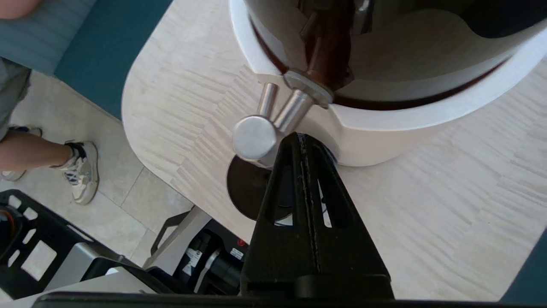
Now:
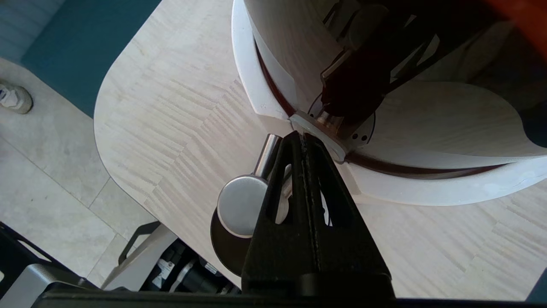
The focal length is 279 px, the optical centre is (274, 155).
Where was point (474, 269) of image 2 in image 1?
[480, 222]
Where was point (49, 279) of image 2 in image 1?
[94, 255]
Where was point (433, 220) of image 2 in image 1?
[438, 178]
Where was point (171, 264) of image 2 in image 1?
[199, 253]
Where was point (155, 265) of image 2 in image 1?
[184, 254]
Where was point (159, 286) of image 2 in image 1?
[189, 274]
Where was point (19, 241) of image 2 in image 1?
[67, 225]
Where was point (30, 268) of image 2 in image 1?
[77, 246]
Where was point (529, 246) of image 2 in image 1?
[535, 197]
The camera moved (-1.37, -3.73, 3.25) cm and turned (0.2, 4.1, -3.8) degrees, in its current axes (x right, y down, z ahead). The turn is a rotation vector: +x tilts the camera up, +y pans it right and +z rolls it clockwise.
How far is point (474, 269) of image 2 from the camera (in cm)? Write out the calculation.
Same point in image 1: (480, 222)
Lens distortion: small
Corrected for the turn = (480, 222) rotated by (-0.2, -4.1, 3.8) degrees = (446, 232)
Parallax in y = 232 − 269 = -37 px
Pixels from centre = 232 − 155 = 77 px
Depth = (focal length × move down − pixels from centre × move ahead) ÷ parallax = (279 × (-3.73) − 77 × 3.25) ÷ (-37) = (-1040.67 − 250.25) ÷ (-37) = -1290.92 ÷ (-37) = 34.9 cm
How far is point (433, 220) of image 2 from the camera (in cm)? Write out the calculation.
Same point in image 1: (438, 178)
Lens distortion: small
Corrected for the turn = (438, 178) rotated by (-0.2, -4.1, 3.8) degrees = (410, 188)
Parallax in y = 188 − 220 = -32 px
Pixels from centre = 188 − 155 = 33 px
Depth = (focal length × move down − pixels from centre × move ahead) ÷ parallax = (279 × (-3.73) − 33 × 3.25) ÷ (-32) = (-1040.67 − 107.25) ÷ (-32) = -1147.92 ÷ (-32) = 35.9 cm
